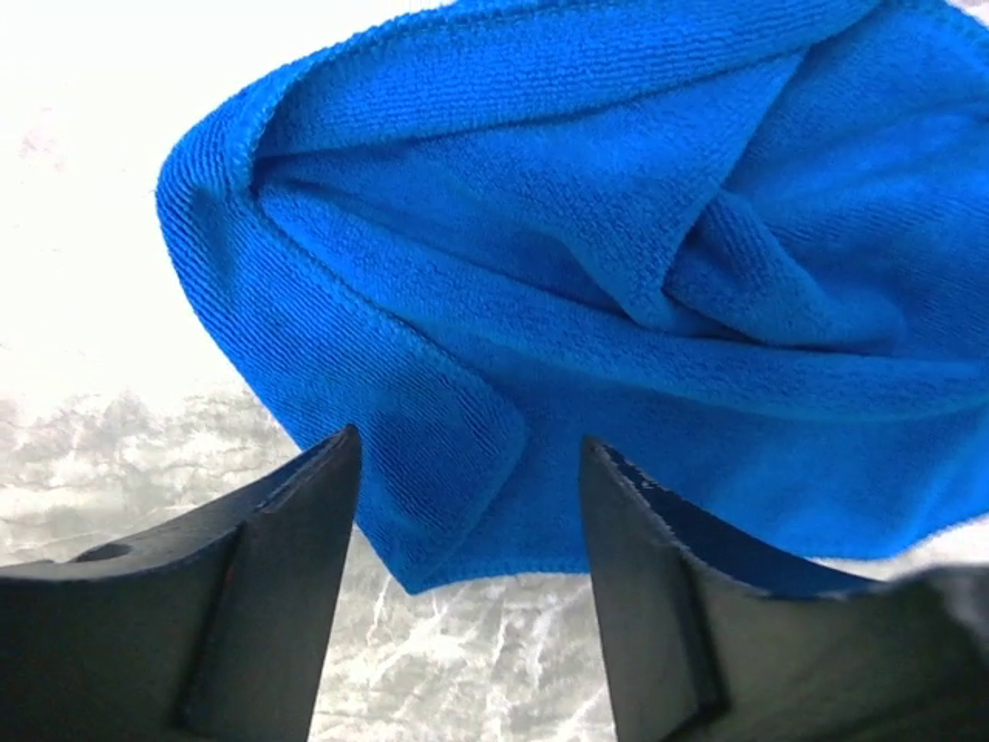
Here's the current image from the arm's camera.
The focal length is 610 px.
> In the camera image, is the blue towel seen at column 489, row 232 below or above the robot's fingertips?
In the camera image, the blue towel seen at column 489, row 232 is above the robot's fingertips.
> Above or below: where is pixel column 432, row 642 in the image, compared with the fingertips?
In the image, pixel column 432, row 642 is below the fingertips.
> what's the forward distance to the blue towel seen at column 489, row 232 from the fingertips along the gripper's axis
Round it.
4 centimeters more.
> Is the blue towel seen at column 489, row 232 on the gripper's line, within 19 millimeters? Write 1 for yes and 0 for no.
0
